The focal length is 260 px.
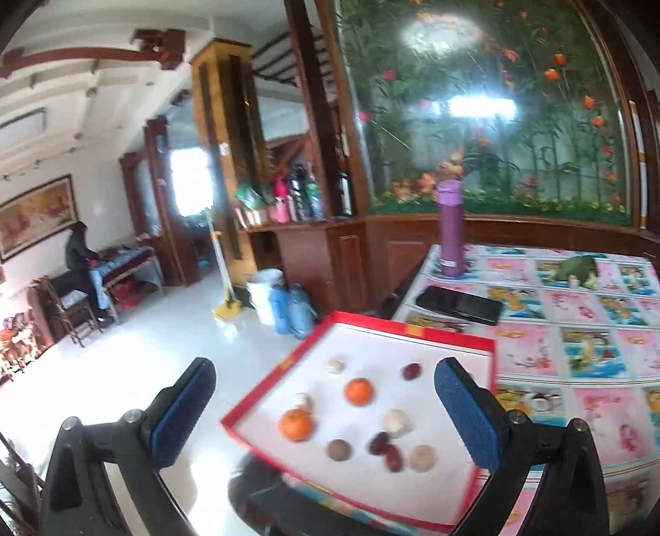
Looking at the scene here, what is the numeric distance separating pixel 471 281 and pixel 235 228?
6.600 feet

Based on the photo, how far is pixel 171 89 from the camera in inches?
85.09

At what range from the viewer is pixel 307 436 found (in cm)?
23.7

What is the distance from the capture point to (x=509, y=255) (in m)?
0.606

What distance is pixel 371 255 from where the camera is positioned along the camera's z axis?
66.23 inches

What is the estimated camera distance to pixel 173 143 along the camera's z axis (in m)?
3.403

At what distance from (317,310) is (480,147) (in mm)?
1516

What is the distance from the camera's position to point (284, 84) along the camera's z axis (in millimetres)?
3759

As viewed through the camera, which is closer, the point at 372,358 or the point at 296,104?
the point at 372,358

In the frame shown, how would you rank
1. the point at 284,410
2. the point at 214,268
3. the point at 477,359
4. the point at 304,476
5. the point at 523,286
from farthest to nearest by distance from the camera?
the point at 214,268 → the point at 523,286 → the point at 477,359 → the point at 284,410 → the point at 304,476

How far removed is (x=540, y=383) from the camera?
24.1cm

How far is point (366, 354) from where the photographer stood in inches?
14.47

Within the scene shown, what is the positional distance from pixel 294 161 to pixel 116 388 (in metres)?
2.362

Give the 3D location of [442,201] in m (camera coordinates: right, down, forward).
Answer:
(0.257, -0.154, 0.551)

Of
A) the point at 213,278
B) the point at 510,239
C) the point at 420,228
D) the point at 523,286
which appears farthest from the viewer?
the point at 213,278

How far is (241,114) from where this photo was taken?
6.321ft

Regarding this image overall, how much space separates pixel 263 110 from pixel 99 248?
3902mm

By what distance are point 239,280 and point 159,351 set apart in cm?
100.7

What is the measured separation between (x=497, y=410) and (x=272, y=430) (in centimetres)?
26.7

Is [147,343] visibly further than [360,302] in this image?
Yes

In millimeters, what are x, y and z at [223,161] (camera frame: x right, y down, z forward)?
(-879, -900, 1952)

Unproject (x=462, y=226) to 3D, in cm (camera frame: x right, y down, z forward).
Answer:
(31.2, -10.1, 56.3)

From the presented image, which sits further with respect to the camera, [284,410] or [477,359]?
[477,359]
